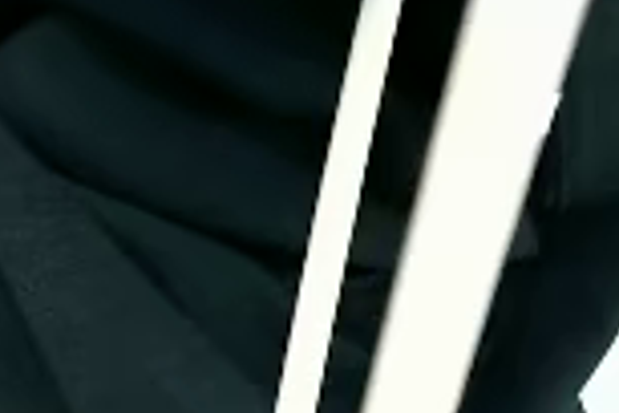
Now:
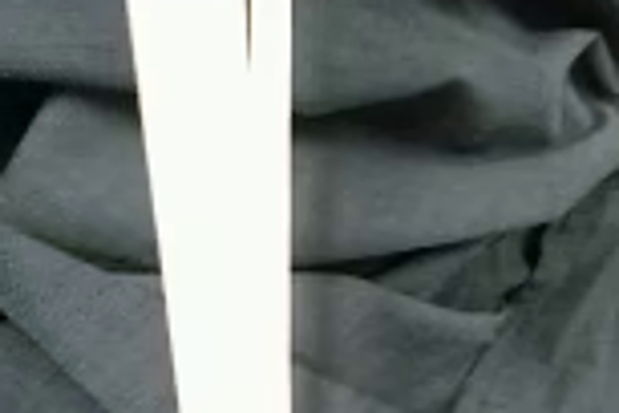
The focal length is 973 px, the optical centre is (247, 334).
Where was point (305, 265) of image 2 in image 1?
[208, 230]
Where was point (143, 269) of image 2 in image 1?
[73, 178]
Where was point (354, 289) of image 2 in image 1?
[241, 266]
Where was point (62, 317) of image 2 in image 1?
out of view
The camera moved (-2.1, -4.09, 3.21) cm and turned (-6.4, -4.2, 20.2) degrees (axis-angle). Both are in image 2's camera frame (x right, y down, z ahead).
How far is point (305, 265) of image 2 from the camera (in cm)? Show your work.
Same point in image 1: (208, 230)
Lens distortion: small
Without the rotation = (208, 230) rotated by (6.4, 4.2, -20.2) degrees = (225, 129)
Shift in y = 129 - 265 = -136 px
Pixels from centre = 129 - 334 = -205 px
Depth = (focal length * move down - pixels from centre * move ahead) / shift = (973 * (-4.09) - (-205) * 3.21) / (-136) = (-3979.57 - (-658.05)) / (-136) = -3321.52 / (-136) = 24.4 cm
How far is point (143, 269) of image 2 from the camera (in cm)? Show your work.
Same point in image 1: (73, 178)
Lens distortion: small
Without the rotation = (73, 178) rotated by (6.4, 4.2, -20.2) degrees = (79, 128)
Shift in y = 128 - 269 = -141 px
Pixels from centre = 128 - 334 = -206 px
Depth = (focal length * move down - pixels from centre * move ahead) / shift = (973 * (-4.09) - (-206) * 3.21) / (-141) = (-3979.57 - (-661.26)) / (-141) = -3318.31 / (-141) = 23.5 cm
